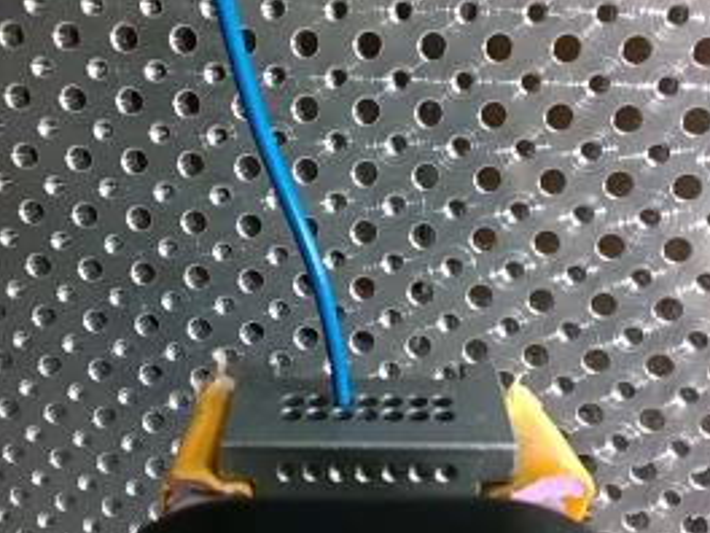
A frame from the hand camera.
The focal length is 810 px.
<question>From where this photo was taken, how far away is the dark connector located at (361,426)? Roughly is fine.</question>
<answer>10 centimeters</answer>
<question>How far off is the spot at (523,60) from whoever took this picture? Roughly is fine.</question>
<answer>25 centimeters</answer>
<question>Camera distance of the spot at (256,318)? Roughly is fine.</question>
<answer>29 centimeters</answer>
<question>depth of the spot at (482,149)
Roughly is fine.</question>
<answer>26 centimeters</answer>
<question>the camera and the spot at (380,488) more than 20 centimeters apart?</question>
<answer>nope</answer>
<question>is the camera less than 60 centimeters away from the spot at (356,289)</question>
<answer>yep</answer>
